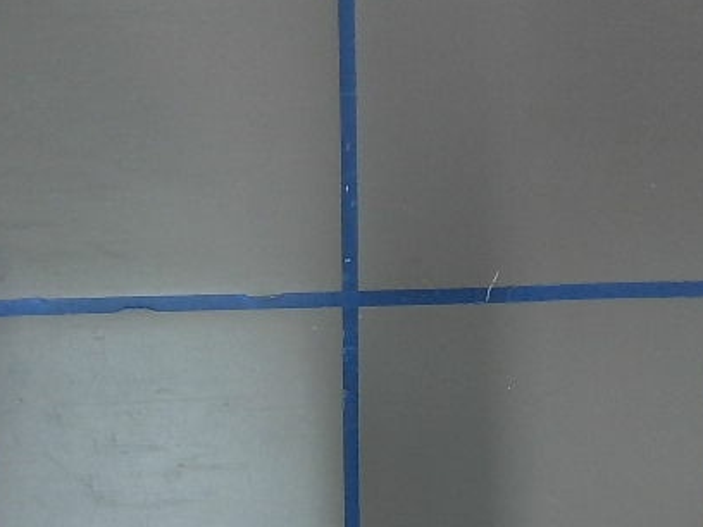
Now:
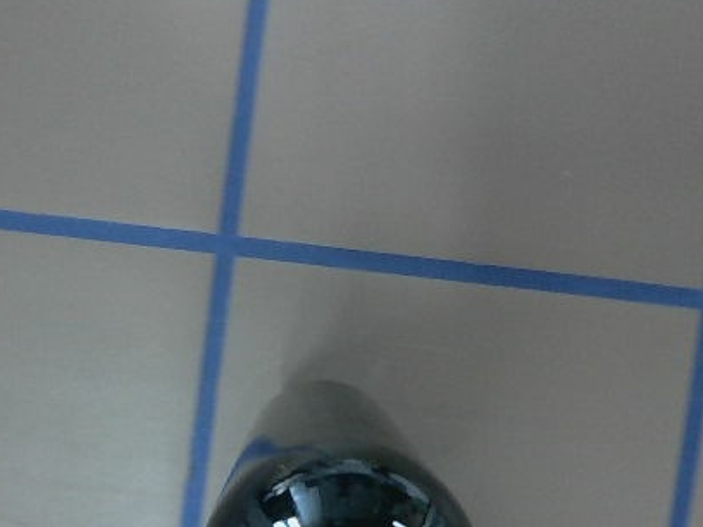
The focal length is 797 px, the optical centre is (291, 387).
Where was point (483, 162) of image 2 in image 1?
out of view
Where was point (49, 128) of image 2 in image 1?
out of view
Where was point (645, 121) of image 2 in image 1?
out of view
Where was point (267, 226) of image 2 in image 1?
out of view
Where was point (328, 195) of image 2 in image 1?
out of view
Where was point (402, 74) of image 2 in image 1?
out of view
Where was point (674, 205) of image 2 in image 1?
out of view
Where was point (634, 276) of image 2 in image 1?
out of view
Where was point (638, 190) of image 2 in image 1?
out of view
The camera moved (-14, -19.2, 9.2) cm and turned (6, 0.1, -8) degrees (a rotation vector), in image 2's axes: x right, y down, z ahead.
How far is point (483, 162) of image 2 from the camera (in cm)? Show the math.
In image 1: out of view, so can't triangulate
Estimated depth ≈ 39.0 cm
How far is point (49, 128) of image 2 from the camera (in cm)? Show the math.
In image 1: out of view, so can't triangulate
Estimated depth ≈ 39.1 cm
